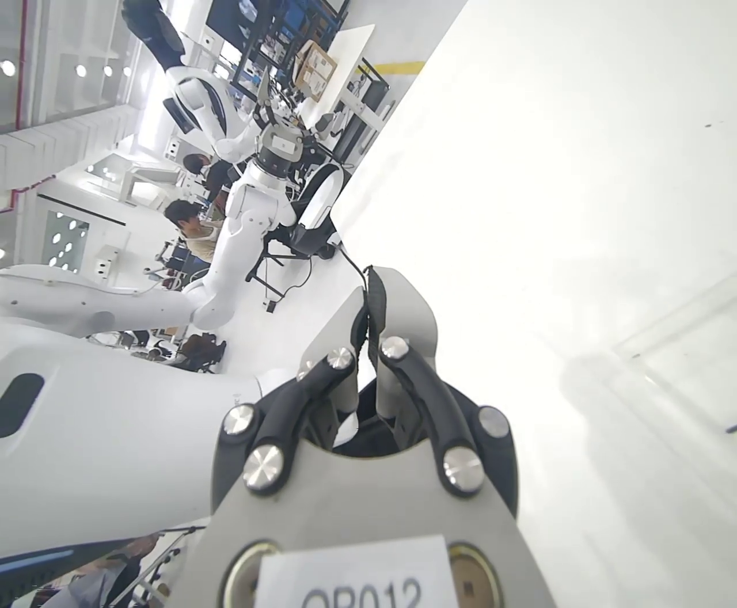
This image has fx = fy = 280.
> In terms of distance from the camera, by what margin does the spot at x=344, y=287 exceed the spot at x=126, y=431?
Approx. 1.56 m.
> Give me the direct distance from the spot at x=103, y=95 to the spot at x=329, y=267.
Approx. 5.54 m.
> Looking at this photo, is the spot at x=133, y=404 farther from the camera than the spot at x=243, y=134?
Nope.
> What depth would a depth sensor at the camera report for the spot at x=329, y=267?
Approx. 2.12 m.
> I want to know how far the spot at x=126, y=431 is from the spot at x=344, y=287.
Approx. 1.57 m.
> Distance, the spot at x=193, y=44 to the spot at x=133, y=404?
Approx. 6.07 m.
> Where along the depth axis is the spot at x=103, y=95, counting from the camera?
Approx. 4.19 m.
